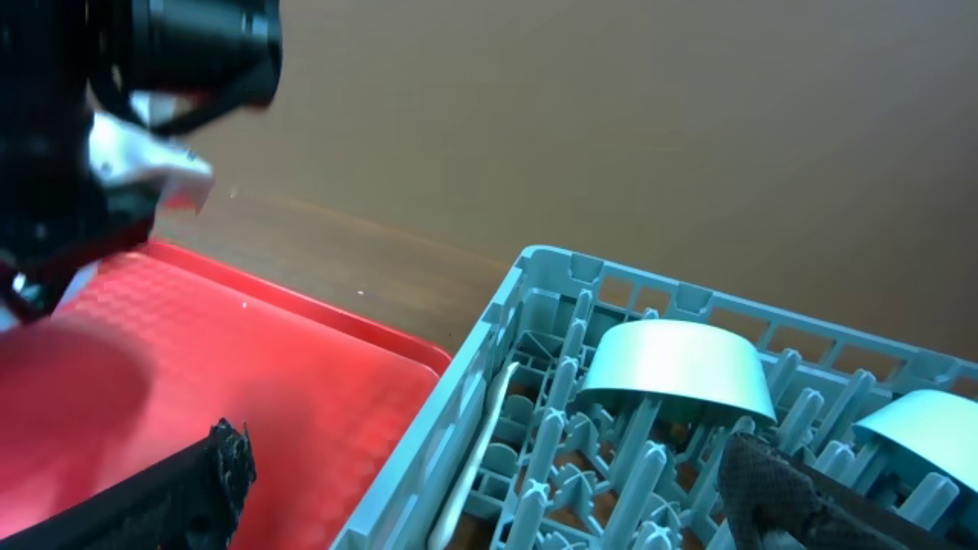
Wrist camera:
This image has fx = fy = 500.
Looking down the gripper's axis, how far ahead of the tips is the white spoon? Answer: Looks like 0.155 meters.
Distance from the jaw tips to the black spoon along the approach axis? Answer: I don't see the black spoon anywhere in the frame.
